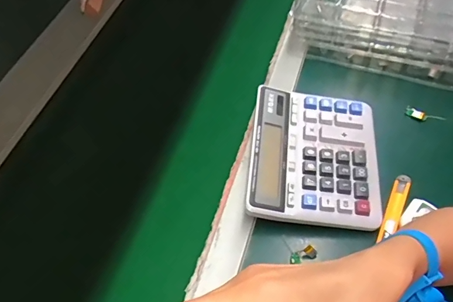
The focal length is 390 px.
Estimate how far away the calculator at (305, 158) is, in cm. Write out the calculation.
Edges: (313, 94), (313, 225)
True span ≈ 16.2 cm
Apparent span = 225 − 94 = 131 px
Depth = focal length × true span ÷ apparent span = 390 × 16.2 ÷ 131 = 48.2 cm
